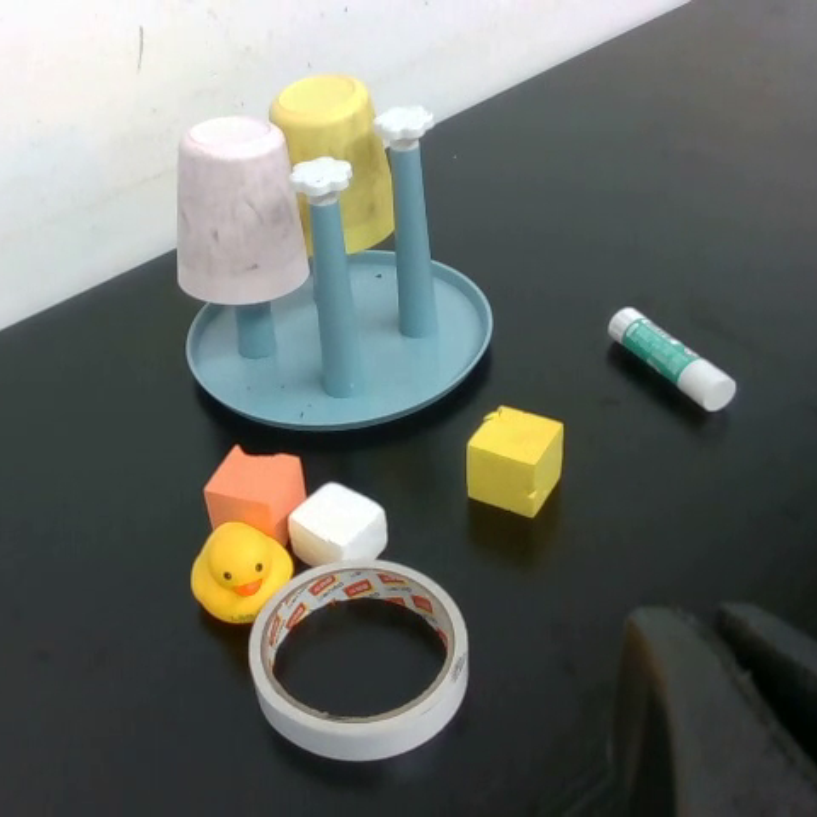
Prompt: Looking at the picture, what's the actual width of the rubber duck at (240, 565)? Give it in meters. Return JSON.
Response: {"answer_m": 0.044}

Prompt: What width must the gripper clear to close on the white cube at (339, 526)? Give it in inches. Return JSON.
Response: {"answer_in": 1.8}

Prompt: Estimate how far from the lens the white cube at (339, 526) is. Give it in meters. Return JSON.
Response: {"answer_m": 0.484}

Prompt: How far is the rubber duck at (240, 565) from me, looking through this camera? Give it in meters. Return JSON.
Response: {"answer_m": 0.467}

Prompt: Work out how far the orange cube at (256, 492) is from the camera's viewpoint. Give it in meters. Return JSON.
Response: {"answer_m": 0.497}

